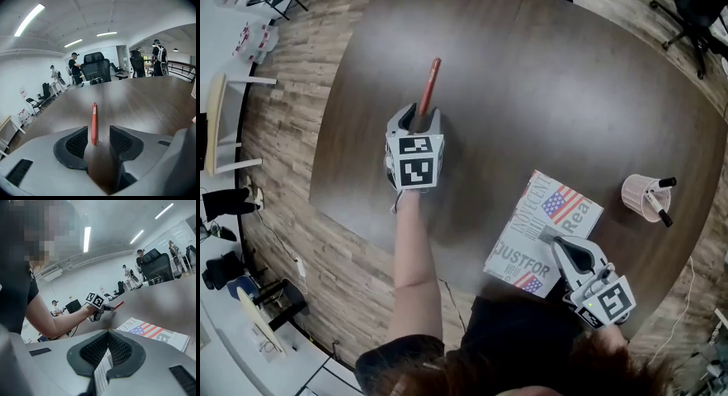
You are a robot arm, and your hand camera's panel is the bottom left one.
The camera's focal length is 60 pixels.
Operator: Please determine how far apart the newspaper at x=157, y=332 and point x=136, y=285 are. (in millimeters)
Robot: Best guess: 4067 mm.
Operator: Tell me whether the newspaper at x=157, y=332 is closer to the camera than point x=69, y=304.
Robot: yes
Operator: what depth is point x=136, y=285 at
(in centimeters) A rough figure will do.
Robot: About 343 cm from the camera.
